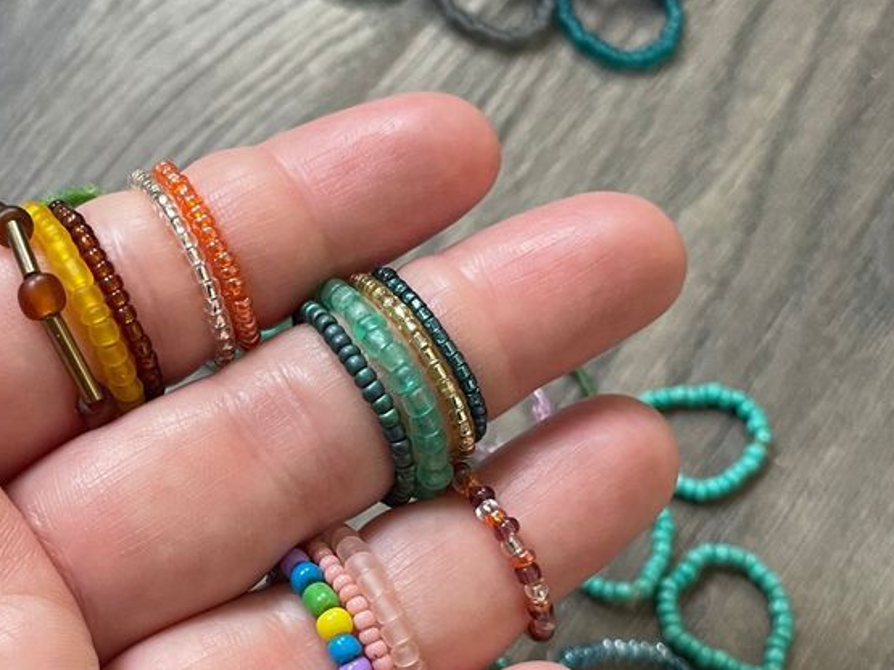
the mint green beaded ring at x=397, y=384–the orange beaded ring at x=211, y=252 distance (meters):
0.02
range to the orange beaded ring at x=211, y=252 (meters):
0.20
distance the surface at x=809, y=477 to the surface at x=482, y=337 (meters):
0.05
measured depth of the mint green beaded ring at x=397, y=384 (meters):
0.19
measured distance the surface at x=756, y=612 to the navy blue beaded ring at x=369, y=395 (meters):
0.05
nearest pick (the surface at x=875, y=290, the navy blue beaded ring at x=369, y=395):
navy blue beaded ring at x=369, y=395
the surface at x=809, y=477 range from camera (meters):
0.23
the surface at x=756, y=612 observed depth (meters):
0.22
